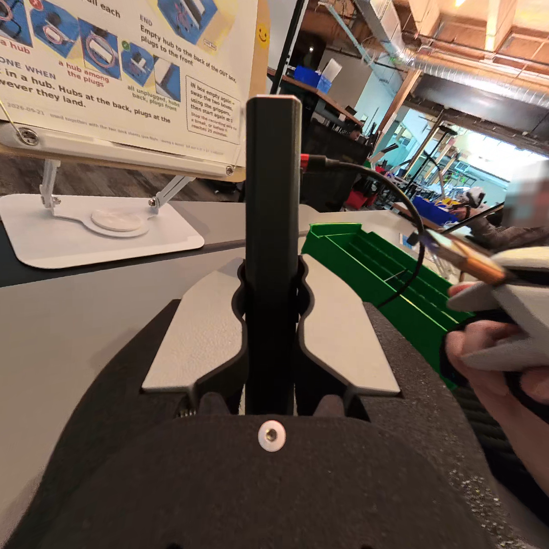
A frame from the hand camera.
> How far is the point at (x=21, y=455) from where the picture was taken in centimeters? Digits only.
14.5
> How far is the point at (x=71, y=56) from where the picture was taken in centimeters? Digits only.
18.3
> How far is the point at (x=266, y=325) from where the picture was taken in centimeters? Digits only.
10.7
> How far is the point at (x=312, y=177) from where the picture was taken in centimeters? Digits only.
159.4
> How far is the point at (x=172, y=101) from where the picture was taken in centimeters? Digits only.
24.7
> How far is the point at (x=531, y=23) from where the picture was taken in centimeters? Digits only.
364.3
